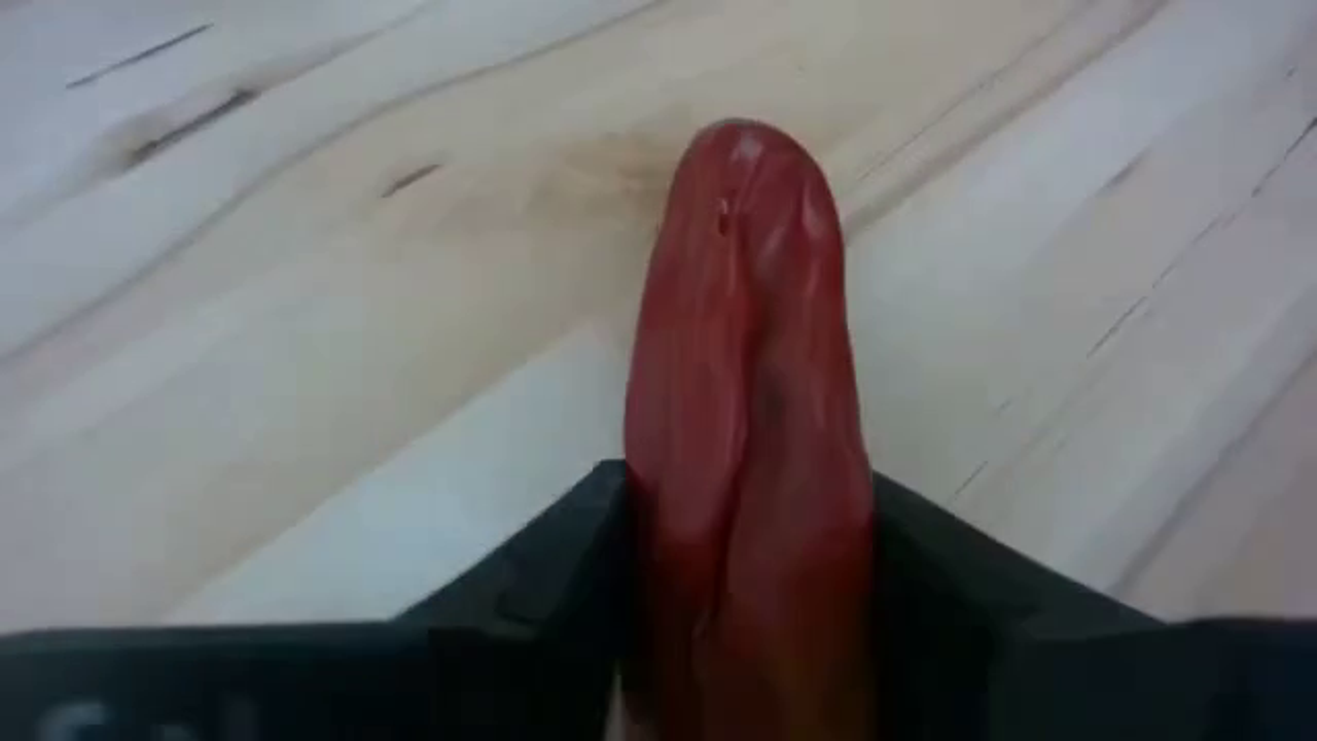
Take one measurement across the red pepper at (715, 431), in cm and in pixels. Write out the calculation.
Real size ≈ 3.2 cm
Endpoints: (626, 432), (858, 430)
Size in the image = √((858 - 626)² + (432 - 430)²) = 232 px
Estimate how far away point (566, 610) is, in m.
0.065
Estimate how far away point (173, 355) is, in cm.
11.5
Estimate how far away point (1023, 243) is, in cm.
14.1
